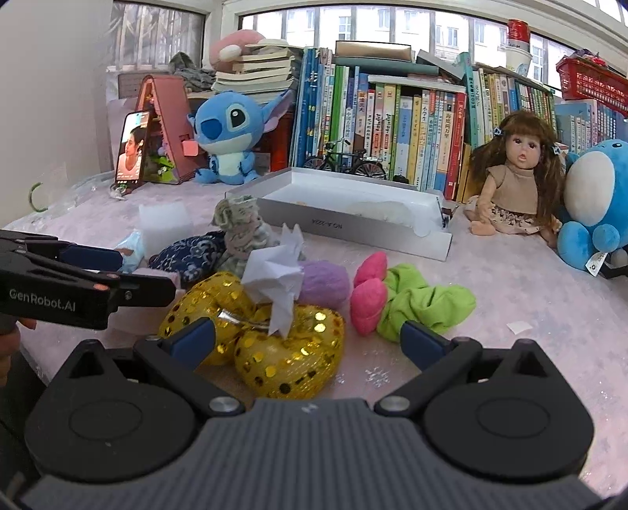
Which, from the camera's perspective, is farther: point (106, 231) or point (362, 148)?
point (362, 148)

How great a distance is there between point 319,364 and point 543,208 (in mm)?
489

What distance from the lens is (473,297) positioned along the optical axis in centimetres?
18.7

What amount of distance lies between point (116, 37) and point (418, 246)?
81.5 cm

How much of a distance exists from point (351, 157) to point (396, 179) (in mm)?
109

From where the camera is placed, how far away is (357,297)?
200mm

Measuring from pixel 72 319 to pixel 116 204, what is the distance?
447mm

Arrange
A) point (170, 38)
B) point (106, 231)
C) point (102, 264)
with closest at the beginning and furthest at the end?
point (102, 264)
point (106, 231)
point (170, 38)

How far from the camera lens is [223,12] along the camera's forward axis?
0.71 m

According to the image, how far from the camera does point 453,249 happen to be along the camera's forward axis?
35.0 centimetres

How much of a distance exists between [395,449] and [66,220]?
56.0cm

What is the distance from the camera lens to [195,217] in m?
0.39

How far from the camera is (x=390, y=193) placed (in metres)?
0.52

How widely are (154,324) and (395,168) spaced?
566mm

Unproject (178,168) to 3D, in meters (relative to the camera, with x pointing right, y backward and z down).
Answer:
(-0.279, -0.557, -0.174)

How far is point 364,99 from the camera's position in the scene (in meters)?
0.55

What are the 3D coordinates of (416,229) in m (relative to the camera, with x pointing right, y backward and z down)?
(0.118, -0.315, -0.023)

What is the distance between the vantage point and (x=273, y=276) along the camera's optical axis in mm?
168

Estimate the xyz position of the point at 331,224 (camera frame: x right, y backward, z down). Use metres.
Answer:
(0.024, -0.346, -0.031)

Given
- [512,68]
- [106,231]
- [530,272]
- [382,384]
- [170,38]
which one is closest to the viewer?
[382,384]

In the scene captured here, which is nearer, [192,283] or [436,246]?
[192,283]

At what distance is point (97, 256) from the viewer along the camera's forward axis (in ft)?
0.64

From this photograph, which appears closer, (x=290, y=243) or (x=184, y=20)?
(x=290, y=243)
